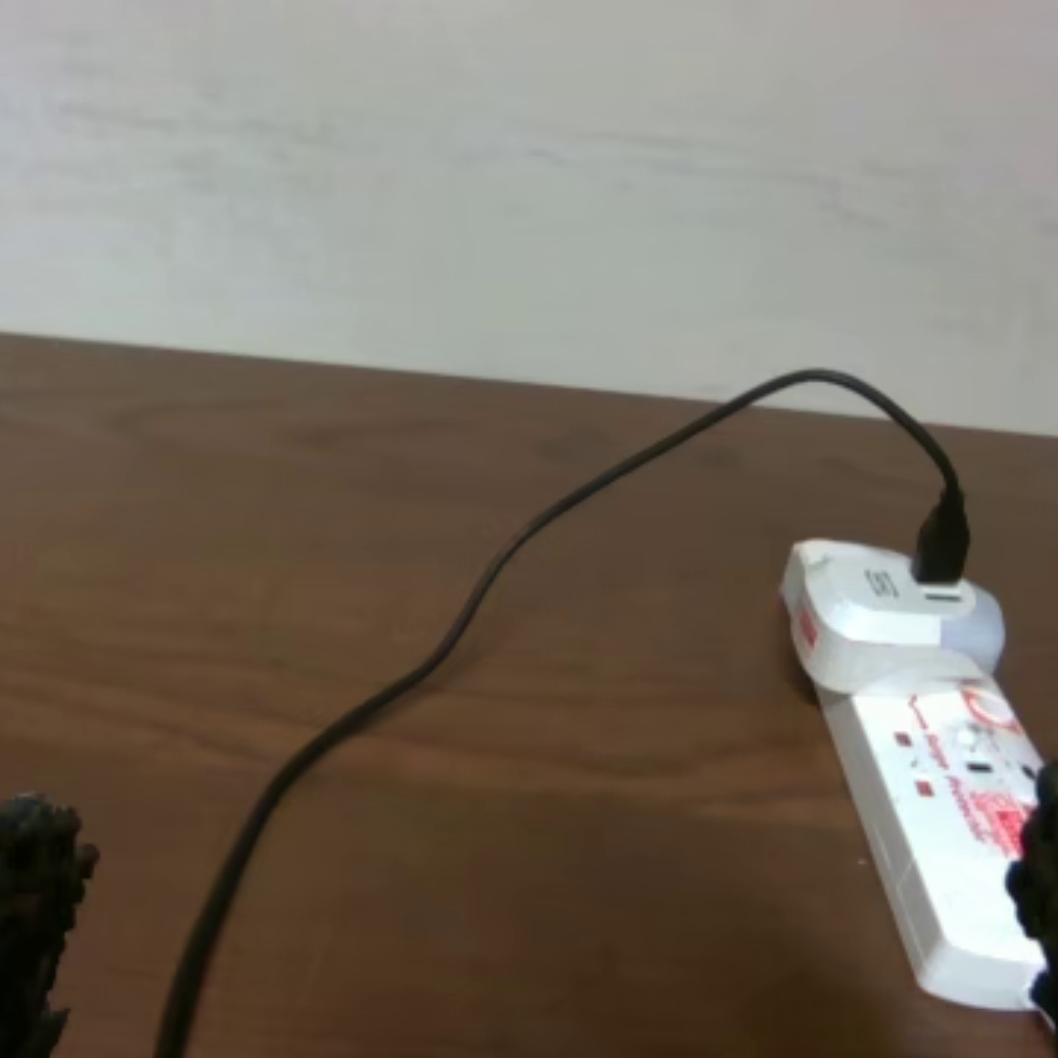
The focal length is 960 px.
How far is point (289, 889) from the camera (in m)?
0.284
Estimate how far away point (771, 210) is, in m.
0.563
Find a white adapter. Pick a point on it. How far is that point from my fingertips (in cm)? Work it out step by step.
Where the fingertips would meet: at (518, 874), depth ≈ 9.5 cm
White adapter: at (897, 636), depth ≈ 32.7 cm
Forward = object depth − fingertip depth = 32.7 − 9.5 = 23.2 cm
Right of the fingertips ≈ 13.0 cm
Down from the fingertips ≈ 0.4 cm
Straight-line distance = √(forward² + right² + down²) = √(23.2² + 13.0² + 0.4²) = 26.6 cm
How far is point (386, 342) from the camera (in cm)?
61.6
